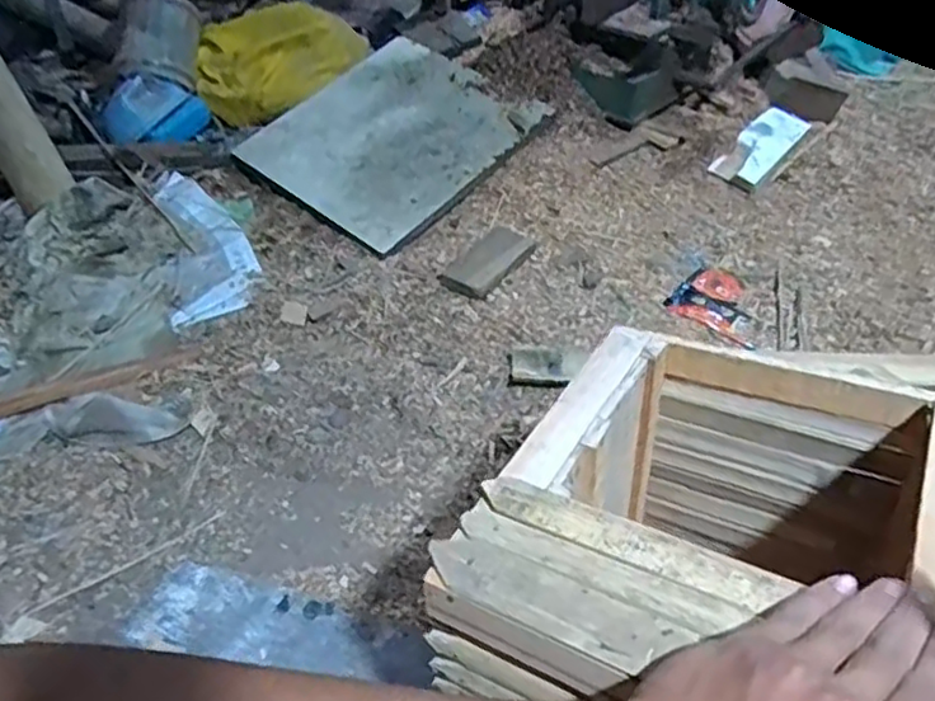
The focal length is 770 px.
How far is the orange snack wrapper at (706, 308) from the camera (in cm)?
106.4
